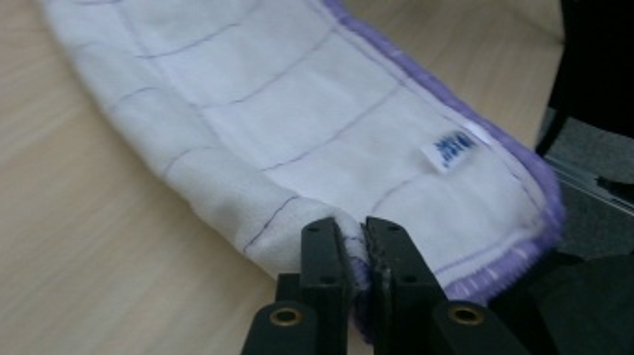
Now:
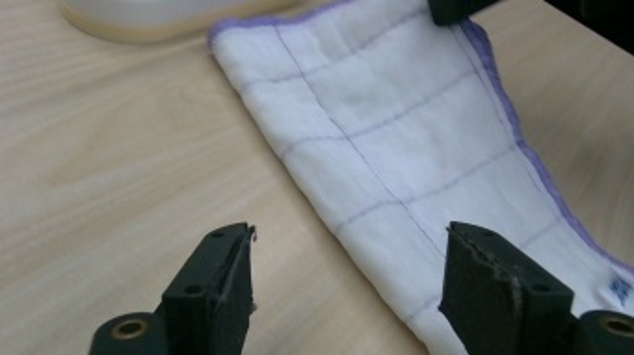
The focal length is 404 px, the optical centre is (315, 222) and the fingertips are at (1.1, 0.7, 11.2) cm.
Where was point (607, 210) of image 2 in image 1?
[463, 60]
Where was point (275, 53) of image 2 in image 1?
out of view
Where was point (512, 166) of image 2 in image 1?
[339, 47]
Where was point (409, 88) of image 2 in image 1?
[221, 7]
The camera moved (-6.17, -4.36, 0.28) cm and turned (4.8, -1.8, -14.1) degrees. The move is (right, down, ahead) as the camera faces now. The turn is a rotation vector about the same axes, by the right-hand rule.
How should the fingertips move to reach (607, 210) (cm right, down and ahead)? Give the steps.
In image 1: (463, 60)
Lens distortion: small
Without the rotation = (463, 60) rotated by (-4.8, 1.8, 14.1) degrees = (504, 137)
Disparity in x = 504 - 607 = -103 px
Pixels from centre = 504 - 315 = 189 px
Depth = (focal length × move right - pixels from centre × move ahead) / disparity = (404 × (-6.17) - 189 × 0.28) / (-103) = (-2492.68 - 52.92) / (-103) = -2545.6 / (-103) = 24.7 cm
Right of the camera ≈ 18.0 cm
Down from the camera ≈ -0.7 cm
From the fingertips = (right, down, depth) - fingertips = (18.0, -0.7, 24.7) - (1.1, 0.7, 11.2) = (16.9, -1.4, 13.5) cm
Between the fingers? no
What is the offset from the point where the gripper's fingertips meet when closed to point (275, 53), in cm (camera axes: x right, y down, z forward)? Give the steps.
In image 1: out of view, so can't triangulate
Depth ≈ 21.5 cm
Right of the camera = (x - centre x) × depth / focal length = (275 - 315) × 21.5 / 404 = -2.1 cm
Down from the camera = (y - centre y) × depth / focal length = (53 - 222) × 21.5 / 404 = -9.0 cm
From the fingertips = (right, down, depth) - fingertips = (-2.1, -9.0, 21.5) - (1.1, 0.7, 11.2) = (-3.2, -9.7, 10.3) cm
Between the fingers? no
